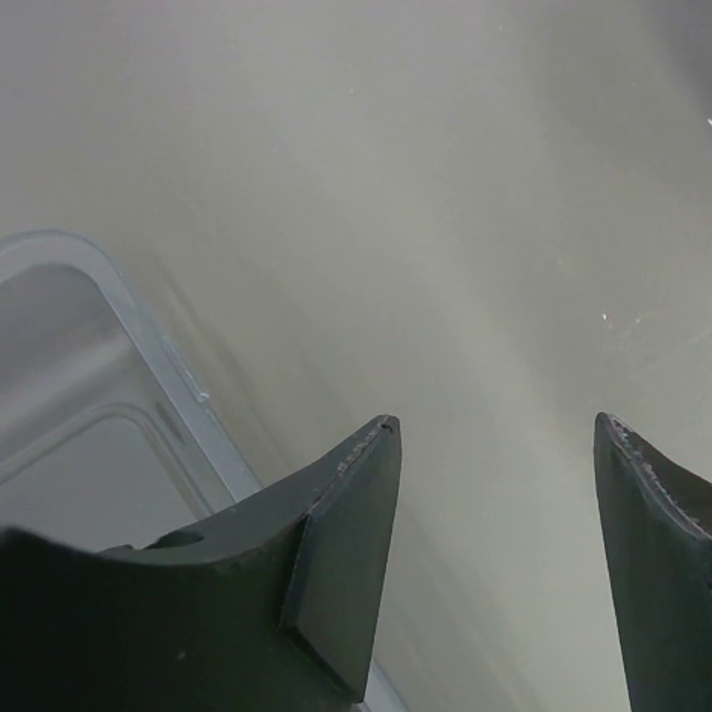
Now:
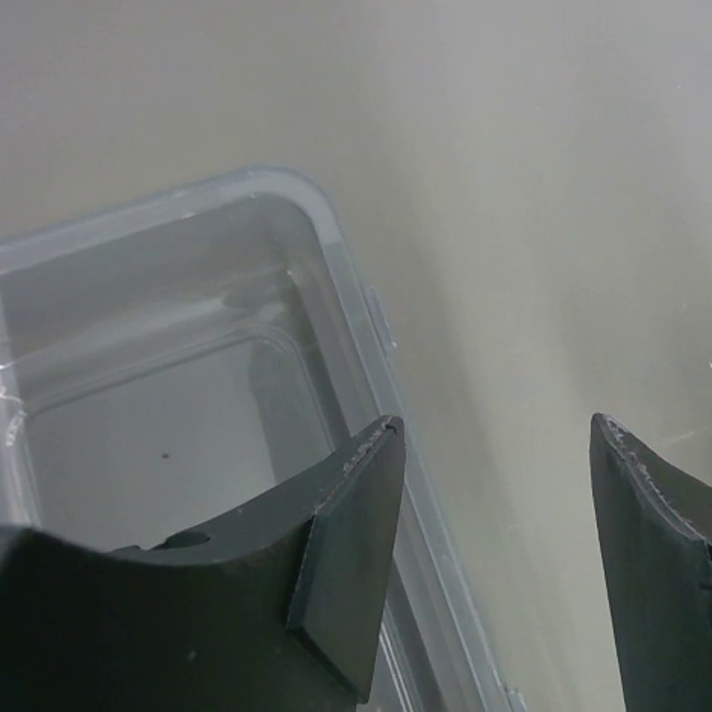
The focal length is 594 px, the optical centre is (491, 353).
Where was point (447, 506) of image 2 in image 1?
hidden
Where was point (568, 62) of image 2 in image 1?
[374, 34]
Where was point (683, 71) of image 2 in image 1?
[501, 9]
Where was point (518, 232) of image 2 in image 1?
[362, 230]
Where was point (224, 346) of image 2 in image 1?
[73, 439]
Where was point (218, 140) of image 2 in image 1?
[13, 218]
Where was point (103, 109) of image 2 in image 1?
out of view
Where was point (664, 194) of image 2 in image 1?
[511, 146]
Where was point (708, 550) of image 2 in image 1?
on the gripper
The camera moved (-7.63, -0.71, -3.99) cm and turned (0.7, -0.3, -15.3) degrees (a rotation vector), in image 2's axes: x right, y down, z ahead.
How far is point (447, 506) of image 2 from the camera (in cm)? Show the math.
Same point in image 1: hidden, so can't triangulate
Depth: about 38.5 cm
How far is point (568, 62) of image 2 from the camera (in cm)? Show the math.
Same point in image 1: (374, 34)
Lens distortion: small
With the camera's turn undone = (374, 34) rotated by (-0.7, 0.3, 15.3) degrees = (465, 24)
Parallax in x = 465 - 568 = -103 px
Pixels from centre = 465 - 491 = -26 px
Depth = (focal length * move right - pixels from centre * move ahead) / parallax = (594 * (-7.63) - (-26) * (-3.99)) / (-103) = (-4532.22 - 103.74) / (-103) = -4635.96 / (-103) = 45.0 cm
